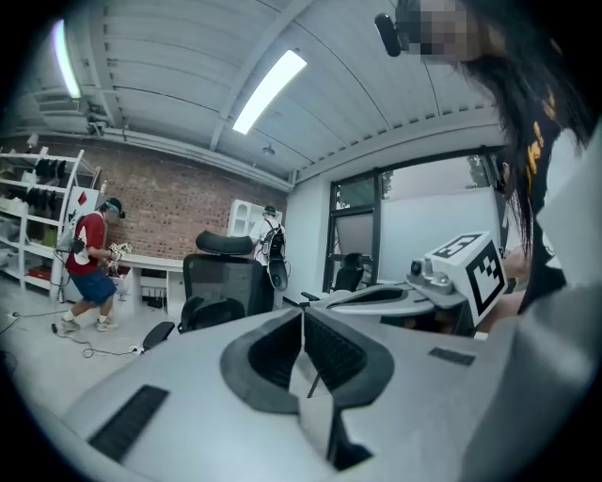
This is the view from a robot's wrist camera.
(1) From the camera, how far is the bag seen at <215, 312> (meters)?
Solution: Close to 0.652 m.
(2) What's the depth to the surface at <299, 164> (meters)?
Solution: Around 2.753 m.
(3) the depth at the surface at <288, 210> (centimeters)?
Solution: 330.5 cm.
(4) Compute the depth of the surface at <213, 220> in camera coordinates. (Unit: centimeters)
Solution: The depth is 235.9 cm.
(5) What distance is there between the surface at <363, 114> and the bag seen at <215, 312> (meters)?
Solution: It comes to 2.482 m.
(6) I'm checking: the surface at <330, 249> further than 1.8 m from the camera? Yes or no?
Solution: yes
